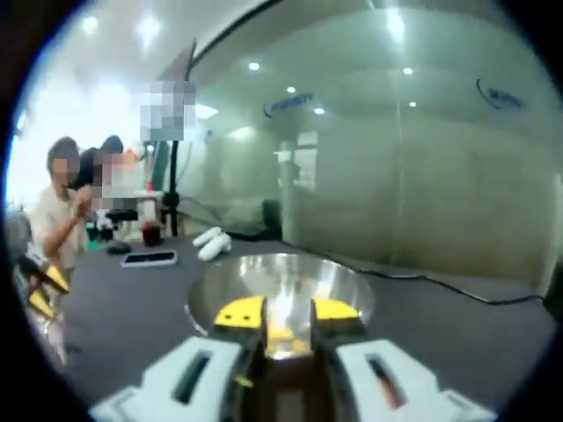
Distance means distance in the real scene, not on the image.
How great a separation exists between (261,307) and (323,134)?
0.585m

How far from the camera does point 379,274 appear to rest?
391 mm

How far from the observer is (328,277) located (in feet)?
0.797

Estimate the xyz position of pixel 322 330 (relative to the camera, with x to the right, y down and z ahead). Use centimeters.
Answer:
(1.5, 5.3, 7.0)

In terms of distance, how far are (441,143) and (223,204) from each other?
39.44 inches

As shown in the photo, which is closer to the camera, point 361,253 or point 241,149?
point 361,253

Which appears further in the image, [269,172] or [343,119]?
[269,172]

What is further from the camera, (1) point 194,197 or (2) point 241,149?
(1) point 194,197

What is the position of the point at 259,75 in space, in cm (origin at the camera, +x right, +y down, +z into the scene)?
(-14.3, -67.0, 71.3)

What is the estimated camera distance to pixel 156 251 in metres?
0.452

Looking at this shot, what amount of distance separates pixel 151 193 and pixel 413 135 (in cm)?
80.9

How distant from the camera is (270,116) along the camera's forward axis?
2.297ft

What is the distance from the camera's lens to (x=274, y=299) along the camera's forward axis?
0.776ft

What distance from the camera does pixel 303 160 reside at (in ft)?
2.079

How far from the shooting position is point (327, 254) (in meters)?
0.578

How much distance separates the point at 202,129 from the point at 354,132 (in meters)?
1.011

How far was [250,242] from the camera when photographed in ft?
2.114
